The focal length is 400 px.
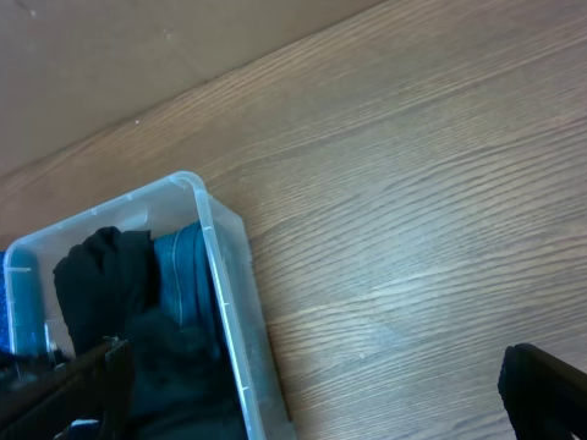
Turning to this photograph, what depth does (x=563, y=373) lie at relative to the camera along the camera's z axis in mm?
71

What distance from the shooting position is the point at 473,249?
0.450 metres

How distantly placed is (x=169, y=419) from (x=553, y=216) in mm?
467

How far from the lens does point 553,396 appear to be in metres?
0.073

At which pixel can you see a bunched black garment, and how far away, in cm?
(107, 280), 46.5 cm

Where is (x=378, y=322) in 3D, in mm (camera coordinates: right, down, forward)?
(102, 122, 470)

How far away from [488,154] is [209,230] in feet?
1.107

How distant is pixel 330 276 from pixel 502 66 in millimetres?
341

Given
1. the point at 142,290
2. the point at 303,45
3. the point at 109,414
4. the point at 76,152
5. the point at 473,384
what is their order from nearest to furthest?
the point at 109,414 → the point at 473,384 → the point at 142,290 → the point at 303,45 → the point at 76,152

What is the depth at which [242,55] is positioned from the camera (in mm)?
592

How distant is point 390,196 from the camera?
1.622ft

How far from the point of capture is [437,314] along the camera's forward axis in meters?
0.450

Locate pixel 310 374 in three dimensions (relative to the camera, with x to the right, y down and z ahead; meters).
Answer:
(0.021, 0.189, 0.485)

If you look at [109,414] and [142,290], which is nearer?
[109,414]

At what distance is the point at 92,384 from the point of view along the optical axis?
3.19 inches

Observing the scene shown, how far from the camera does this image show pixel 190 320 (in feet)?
1.512

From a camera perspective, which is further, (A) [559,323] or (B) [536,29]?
(B) [536,29]

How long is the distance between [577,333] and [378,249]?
229 mm
